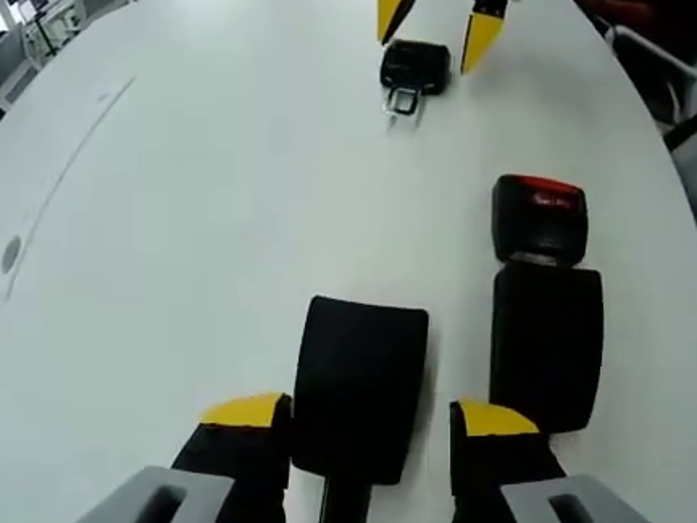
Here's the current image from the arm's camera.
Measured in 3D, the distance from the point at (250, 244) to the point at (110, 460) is 16.0 centimetres.
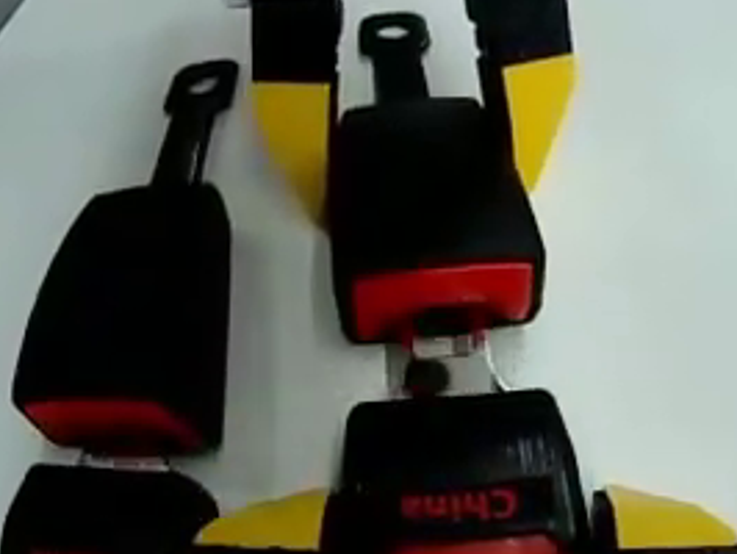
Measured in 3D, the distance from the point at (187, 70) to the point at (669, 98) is 19.4 centimetres.
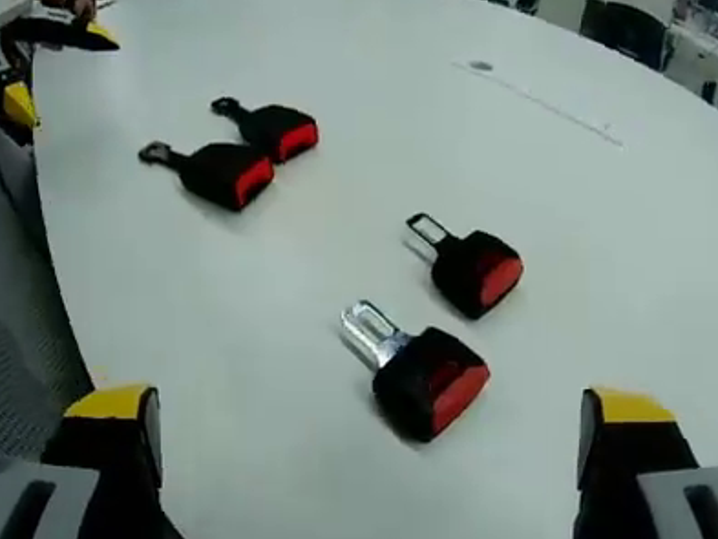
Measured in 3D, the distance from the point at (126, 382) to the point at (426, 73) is 61.2 centimetres.
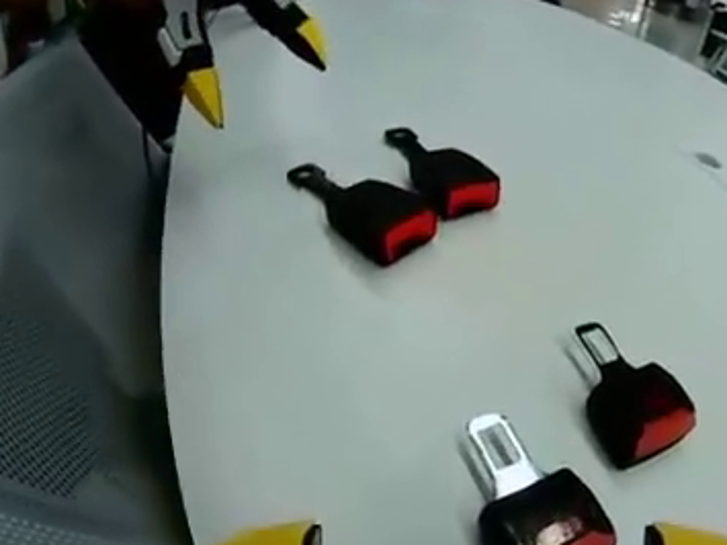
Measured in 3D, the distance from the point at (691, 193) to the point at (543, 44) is 50.9 centimetres.
